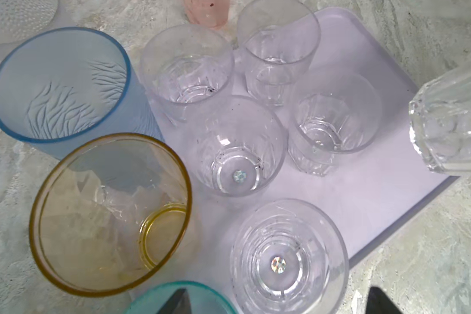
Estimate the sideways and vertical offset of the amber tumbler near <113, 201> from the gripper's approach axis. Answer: Move 4.7 inches left and 1.9 inches down.
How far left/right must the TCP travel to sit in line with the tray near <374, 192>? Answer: Best guess: 4.3 inches right.
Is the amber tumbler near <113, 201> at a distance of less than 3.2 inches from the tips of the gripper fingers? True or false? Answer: False
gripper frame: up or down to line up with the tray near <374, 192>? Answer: It's down in the gripper's frame.
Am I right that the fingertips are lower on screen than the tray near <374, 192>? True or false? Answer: True.
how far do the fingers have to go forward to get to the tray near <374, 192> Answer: It's 7.8 inches.
